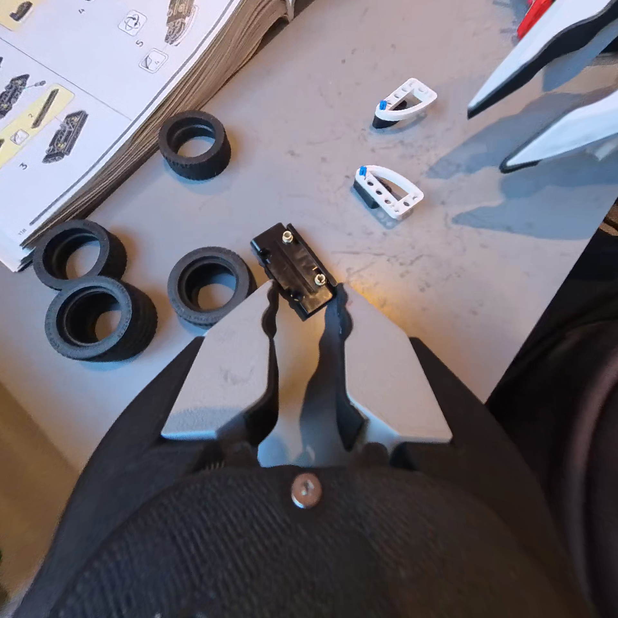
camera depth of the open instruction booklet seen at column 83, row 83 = 17 cm
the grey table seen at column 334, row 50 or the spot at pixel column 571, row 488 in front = the spot at pixel column 571, row 488
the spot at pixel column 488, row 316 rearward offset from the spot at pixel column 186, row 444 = 9 cm
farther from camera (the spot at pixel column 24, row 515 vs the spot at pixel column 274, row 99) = the spot at pixel column 274, row 99
